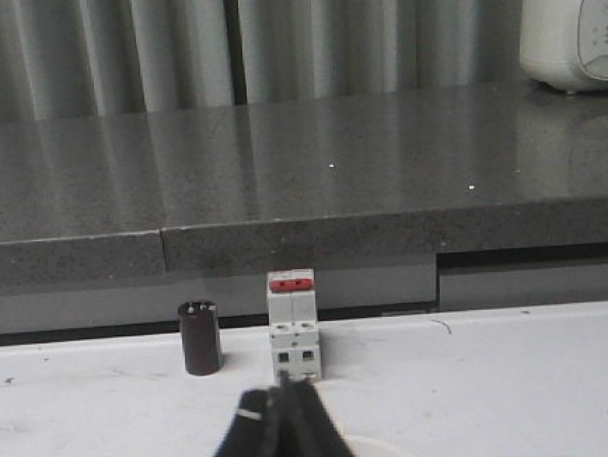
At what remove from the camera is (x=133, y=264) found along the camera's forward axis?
571mm

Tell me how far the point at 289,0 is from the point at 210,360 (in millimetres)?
802

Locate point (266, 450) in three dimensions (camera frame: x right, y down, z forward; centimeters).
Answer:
(-0.5, 2.9, 8.9)

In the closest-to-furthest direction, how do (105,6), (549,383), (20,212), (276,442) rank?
1. (276,442)
2. (549,383)
3. (20,212)
4. (105,6)

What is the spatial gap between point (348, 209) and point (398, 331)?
10.9 cm

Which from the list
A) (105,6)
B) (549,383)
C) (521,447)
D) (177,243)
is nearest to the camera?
(521,447)

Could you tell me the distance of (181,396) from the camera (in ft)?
1.647

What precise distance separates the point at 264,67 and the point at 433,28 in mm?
300

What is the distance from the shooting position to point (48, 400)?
0.508 meters

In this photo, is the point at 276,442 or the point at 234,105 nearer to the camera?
the point at 276,442

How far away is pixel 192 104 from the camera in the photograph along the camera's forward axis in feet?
3.998

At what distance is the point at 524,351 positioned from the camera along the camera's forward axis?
53.2 centimetres

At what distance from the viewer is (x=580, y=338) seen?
0.545 meters

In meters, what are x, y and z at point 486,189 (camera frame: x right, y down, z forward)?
(0.156, -0.033, 0.603)

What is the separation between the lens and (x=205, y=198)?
64.5 centimetres

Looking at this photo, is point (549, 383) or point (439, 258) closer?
point (549, 383)

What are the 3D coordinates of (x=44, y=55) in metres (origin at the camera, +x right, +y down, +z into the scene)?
(-0.436, -0.290, 1.152)

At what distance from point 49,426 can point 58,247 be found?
15.3 centimetres

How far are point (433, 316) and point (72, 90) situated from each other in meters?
0.853

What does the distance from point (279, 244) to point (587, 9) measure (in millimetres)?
574

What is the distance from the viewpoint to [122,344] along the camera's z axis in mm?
584

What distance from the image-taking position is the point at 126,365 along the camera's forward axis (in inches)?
21.67

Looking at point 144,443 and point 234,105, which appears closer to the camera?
point 144,443
